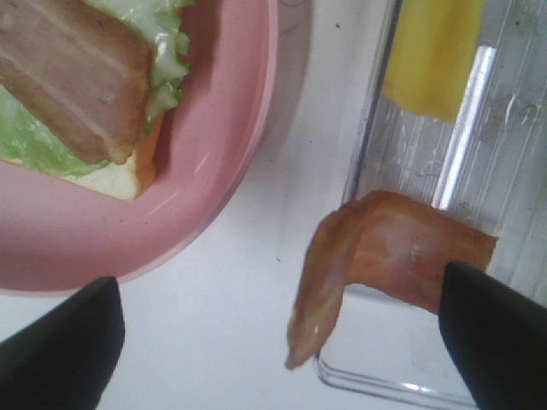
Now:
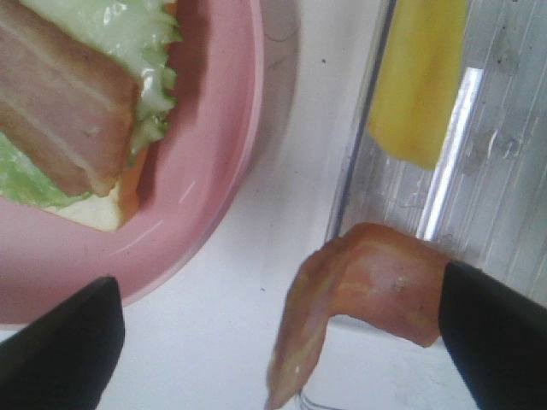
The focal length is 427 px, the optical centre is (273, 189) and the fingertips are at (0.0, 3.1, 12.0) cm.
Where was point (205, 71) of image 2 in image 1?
[218, 37]
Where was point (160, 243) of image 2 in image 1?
[176, 214]
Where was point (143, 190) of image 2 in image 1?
[159, 160]
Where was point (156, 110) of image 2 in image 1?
[171, 77]
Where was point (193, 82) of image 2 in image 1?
[207, 48]
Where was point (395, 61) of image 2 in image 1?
[413, 16]
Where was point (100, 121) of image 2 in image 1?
[116, 88]
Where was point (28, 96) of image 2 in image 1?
[44, 63]
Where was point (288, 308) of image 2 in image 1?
[308, 264]
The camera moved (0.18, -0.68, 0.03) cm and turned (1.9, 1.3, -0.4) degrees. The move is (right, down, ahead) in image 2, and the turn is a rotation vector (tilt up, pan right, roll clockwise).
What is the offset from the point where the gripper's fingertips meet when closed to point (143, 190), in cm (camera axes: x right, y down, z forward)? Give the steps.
In image 1: (159, 160)
Lens distortion: small
Without the rotation = (159, 160) rotated by (-1.9, -1.3, 0.4) degrees = (149, 173)
Shift in y = 173 - 190 = -17 px
Pixels from centre = 173 - 189 = -16 px
Depth = (focal length * move down - pixels from centre * move ahead) / shift = (427 * (-0.68) - (-16) * 0.03) / (-17) = (-290.36 - (-0.48)) / (-17) = -289.88 / (-17) = 17.1 cm
Right of the camera = (x - centre x) * depth / focal length = (143 - 273) * 17.1 / 427 = -5.2 cm
Down from the camera = (y - centre y) * depth / focal length = (190 - 189) * 17.1 / 427 = 0.0 cm
From the fingertips = (right, down, depth) - fingertips = (-5.2, 0.0, 17.1) - (0.0, 3.1, 12.0) = (-5.2, -3.1, 5.1) cm
If I closed now, would that point be between the fingertips? no
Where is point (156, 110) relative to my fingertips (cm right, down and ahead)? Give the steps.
In image 1: (171, 77)
Lens distortion: small
Without the rotation = (171, 77) rotated by (-1.9, -1.3, 0.4) degrees = (162, 91)
Shift in y = 91 - 110 = -19 px
Pixels from centre = 91 - 189 = -98 px
Depth = (focal length * move down - pixels from centre * move ahead) / shift = (427 * (-0.68) - (-98) * 0.03) / (-19) = (-290.36 - (-2.94)) / (-19) = -287.42 / (-19) = 15.1 cm
Right of the camera = (x - centre x) * depth / focal length = (156 - 273) * 15.1 / 427 = -4.1 cm
Down from the camera = (y - centre y) * depth / focal length = (110 - 189) * 15.1 / 427 = -2.8 cm
From the fingertips = (right, down, depth) - fingertips = (-4.1, -2.8, 15.1) - (0.0, 3.1, 12.0) = (-4.1, -5.9, 3.1) cm
If I closed now, would that point be between the fingertips? no
